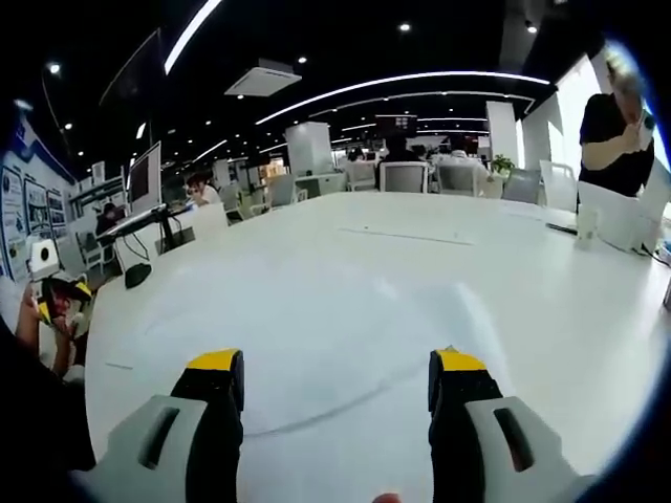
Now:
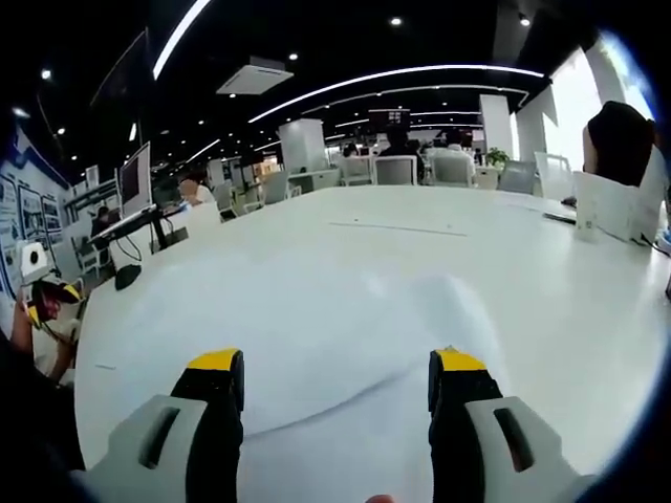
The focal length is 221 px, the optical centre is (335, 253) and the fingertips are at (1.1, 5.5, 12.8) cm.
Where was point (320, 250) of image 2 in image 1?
[331, 256]
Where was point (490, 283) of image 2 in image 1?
[493, 290]
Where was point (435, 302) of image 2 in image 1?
[442, 308]
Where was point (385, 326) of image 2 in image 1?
[393, 331]
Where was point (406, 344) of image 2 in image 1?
[413, 348]
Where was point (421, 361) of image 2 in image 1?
[423, 361]
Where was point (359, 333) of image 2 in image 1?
[368, 337]
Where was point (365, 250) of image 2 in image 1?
[374, 257]
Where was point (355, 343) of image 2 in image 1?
[364, 346]
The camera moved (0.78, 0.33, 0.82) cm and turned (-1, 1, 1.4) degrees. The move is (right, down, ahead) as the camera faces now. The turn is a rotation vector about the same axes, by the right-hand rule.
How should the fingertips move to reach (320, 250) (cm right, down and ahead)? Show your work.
Match in image 1: (331, 256)
Lens distortion: small
Without the rotation = (331, 256) rotated by (1, -1, -1.4) degrees = (327, 252)
Shift in x = 327 - 320 = 7 px, too small to triangulate
Depth ~ 35.6 cm
Right of the camera = (x - centre x) * depth / focal length = (320 - 335) * 35.6 / 221 = -2.4 cm
Down from the camera = (y - centre y) * depth / focal length = (250 - 253) * 35.6 / 221 = -0.5 cm
Offset = (right, down, depth) - fingertips = (-2.4, -0.5, 35.6) - (1.1, 5.5, 12.8) = (-3.5, -6.0, 22.8) cm
Would the fingertips close on that exact spot? no
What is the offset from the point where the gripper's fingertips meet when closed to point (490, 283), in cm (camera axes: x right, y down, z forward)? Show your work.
Match in image 1: (493, 290)
Lens distortion: too large to triangulate
Depth ~ 20.2 cm
Right of the camera ~ 17.3 cm
Down from the camera ~ 3.3 cm
Offset = (right, down, depth) - fingertips = (17.3, 3.3, 20.2) - (1.1, 5.5, 12.8) = (16.2, -2.2, 7.4) cm
Would the fingertips close on that exact spot? no
